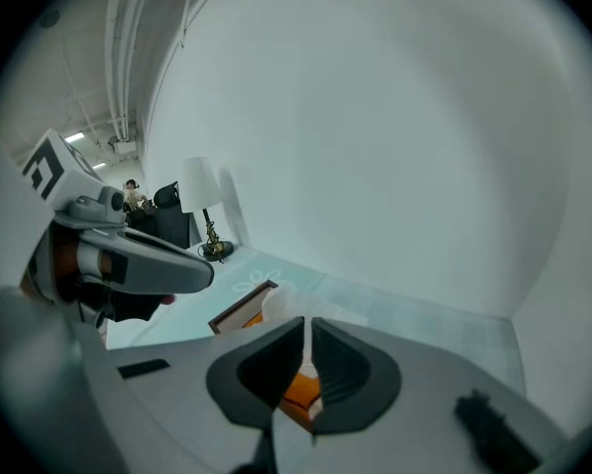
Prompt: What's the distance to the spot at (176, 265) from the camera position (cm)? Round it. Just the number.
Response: 10

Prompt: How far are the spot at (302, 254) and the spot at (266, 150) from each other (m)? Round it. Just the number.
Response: 0.32

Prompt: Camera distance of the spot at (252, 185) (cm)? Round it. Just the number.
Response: 49

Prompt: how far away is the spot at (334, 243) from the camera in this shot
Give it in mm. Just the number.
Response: 380

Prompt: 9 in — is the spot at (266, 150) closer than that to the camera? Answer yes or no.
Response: no

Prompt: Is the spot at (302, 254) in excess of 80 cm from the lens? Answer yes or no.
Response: no

